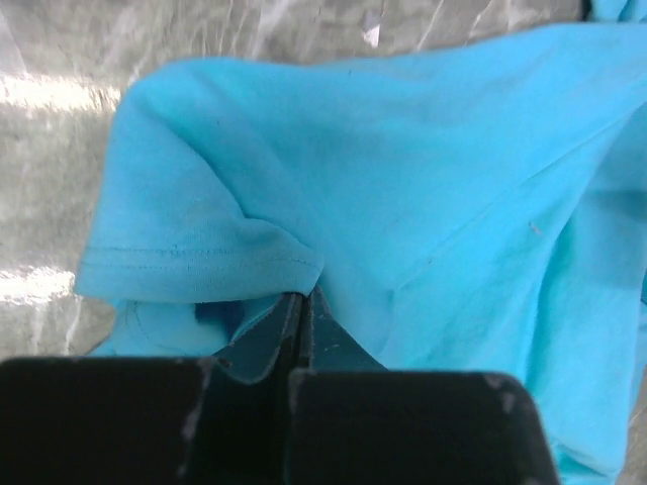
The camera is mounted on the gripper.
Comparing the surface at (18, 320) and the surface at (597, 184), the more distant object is the surface at (597, 184).
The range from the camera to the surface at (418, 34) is twenty centimetres.
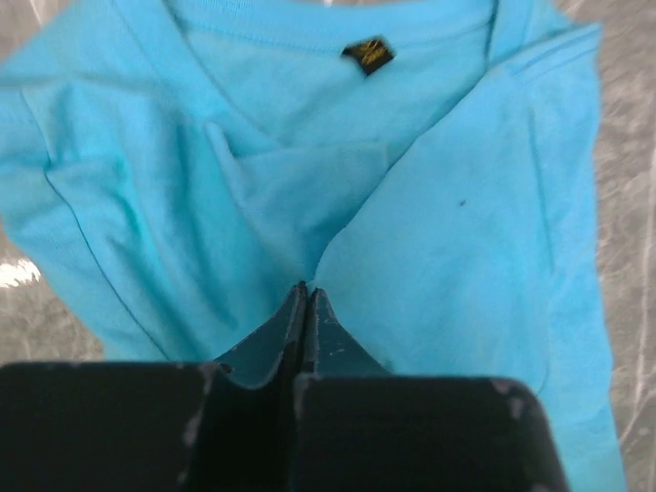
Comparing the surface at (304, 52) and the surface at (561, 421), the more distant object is the surface at (561, 421).
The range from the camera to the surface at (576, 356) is twenty-one centimetres.
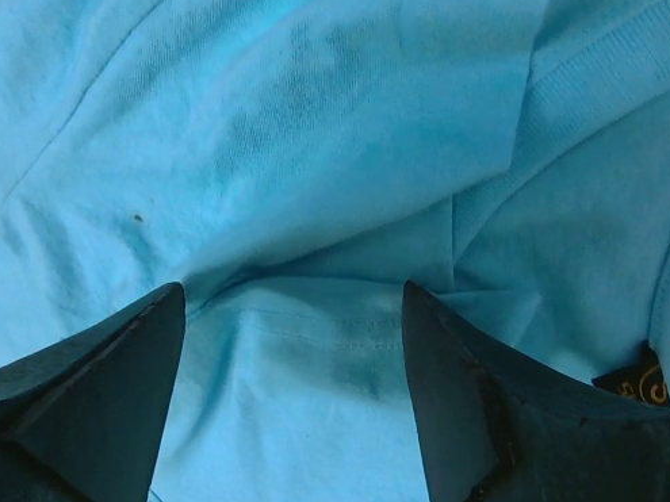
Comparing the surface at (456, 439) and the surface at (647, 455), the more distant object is the surface at (456, 439).
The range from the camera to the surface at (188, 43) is fourteen centimetres.
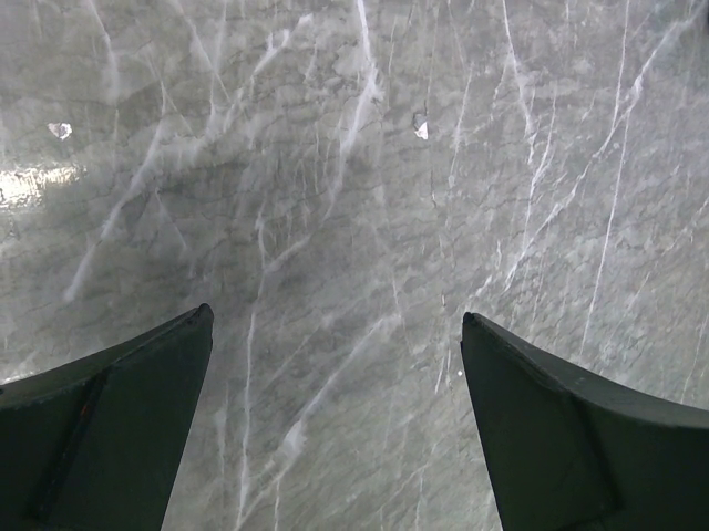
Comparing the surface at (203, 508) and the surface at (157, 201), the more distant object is the surface at (203, 508).
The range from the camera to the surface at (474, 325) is fourteen centimetres.
